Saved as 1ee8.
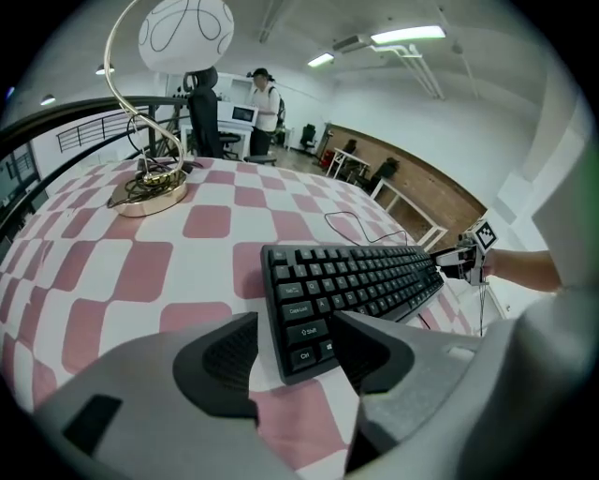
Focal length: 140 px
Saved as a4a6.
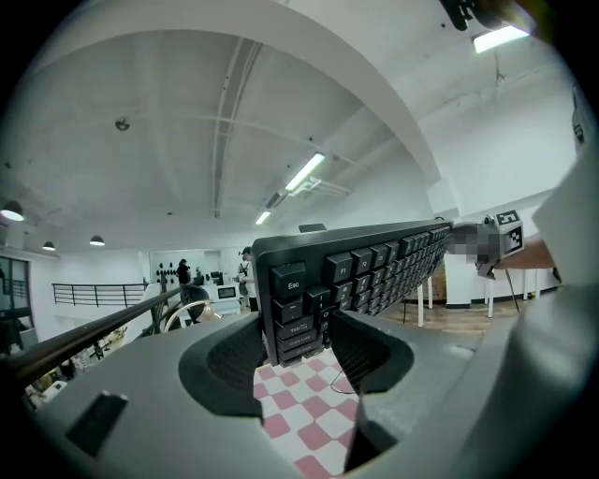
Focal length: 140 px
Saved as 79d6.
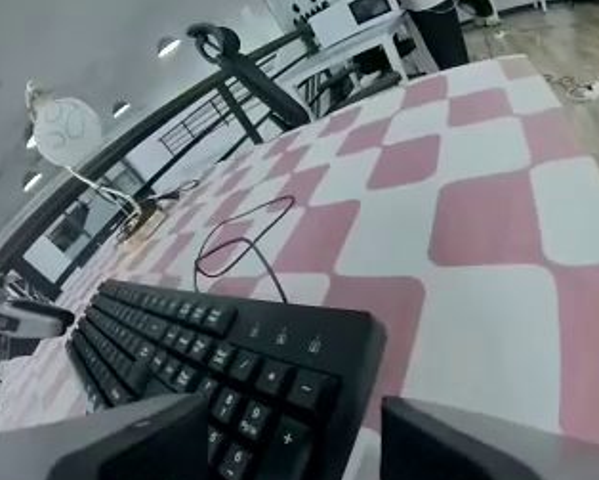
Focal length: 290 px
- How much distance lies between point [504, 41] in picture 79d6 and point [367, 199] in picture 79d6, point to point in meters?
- about 4.10 m
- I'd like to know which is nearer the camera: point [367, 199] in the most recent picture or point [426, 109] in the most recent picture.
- point [367, 199] in the most recent picture
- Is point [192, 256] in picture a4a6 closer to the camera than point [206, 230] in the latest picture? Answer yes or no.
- no
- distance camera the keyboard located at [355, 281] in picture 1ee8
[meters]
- about 0.17 m
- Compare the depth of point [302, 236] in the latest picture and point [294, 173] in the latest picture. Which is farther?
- point [294, 173] in the latest picture
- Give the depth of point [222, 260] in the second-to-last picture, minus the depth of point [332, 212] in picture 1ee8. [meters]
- 5.46 m
